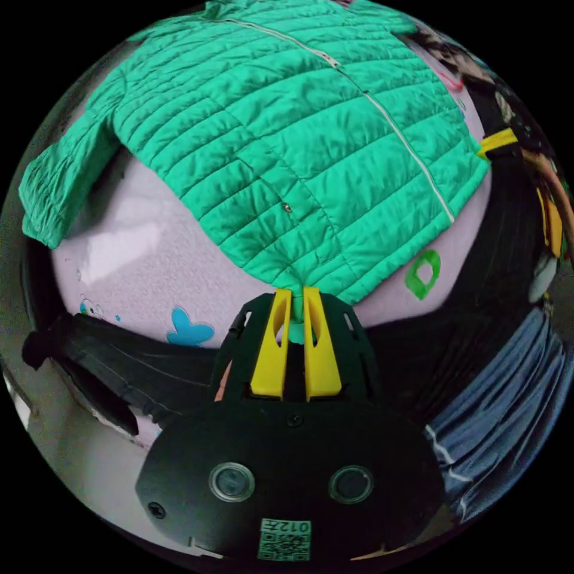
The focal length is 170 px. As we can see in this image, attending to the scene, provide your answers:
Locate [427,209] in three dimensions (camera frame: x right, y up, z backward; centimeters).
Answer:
(17.3, 10.5, -15.3)

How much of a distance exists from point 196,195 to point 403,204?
0.215m

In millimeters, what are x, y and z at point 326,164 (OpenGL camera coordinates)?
(33, 118, -125)

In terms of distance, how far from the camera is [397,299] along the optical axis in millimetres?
232

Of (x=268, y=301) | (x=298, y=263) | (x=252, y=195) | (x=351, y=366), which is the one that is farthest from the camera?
(x=298, y=263)

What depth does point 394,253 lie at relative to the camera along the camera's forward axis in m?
0.167

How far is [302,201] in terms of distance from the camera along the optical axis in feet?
0.464

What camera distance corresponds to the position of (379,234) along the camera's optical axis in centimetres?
15.6

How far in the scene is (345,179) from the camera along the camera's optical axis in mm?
132

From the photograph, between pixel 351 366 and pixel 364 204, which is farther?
pixel 364 204

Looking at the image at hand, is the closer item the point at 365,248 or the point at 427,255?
the point at 365,248

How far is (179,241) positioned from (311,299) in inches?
6.65

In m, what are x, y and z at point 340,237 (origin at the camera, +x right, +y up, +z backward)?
(0.050, 0.056, -0.159)

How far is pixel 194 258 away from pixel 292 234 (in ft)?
0.401

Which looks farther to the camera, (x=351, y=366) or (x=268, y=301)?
(x=268, y=301)

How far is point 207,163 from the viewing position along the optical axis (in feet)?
0.374

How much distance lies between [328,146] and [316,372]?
0.176 meters

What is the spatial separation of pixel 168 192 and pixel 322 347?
0.716 feet

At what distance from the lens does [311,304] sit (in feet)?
0.359

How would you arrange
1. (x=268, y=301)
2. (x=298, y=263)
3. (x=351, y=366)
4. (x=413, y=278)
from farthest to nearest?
(x=413, y=278) > (x=298, y=263) > (x=268, y=301) > (x=351, y=366)

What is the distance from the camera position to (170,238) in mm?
164

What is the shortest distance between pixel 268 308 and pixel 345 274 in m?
0.107

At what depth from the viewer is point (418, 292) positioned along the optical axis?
0.230m
